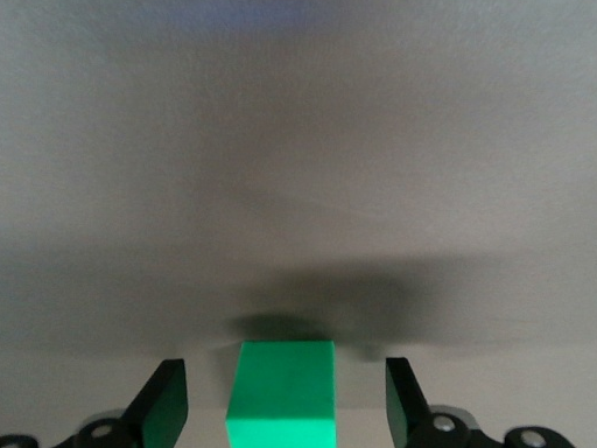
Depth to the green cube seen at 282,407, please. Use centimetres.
Approx. 14.8 cm
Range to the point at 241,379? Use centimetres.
Approx. 15.9 cm
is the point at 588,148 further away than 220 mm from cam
No
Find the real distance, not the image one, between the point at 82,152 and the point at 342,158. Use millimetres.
Approx. 79 mm
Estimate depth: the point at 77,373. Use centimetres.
Approx. 19.0 cm
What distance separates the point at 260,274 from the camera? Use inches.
Approx. 6.2 in
